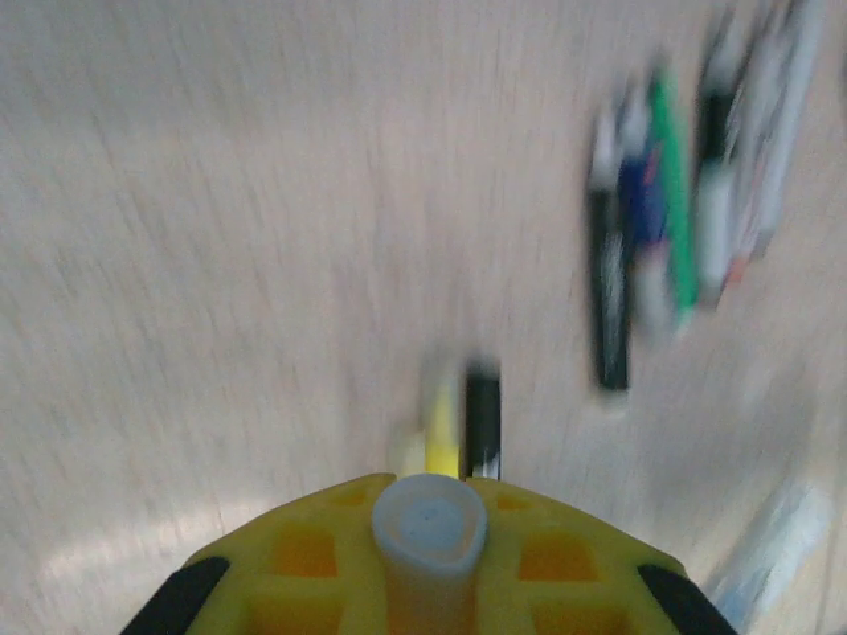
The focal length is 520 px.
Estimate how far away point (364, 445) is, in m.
0.21
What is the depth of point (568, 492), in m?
0.26
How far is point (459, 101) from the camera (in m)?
0.20
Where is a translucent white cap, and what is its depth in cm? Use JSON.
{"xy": [428, 516], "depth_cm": 7.2}
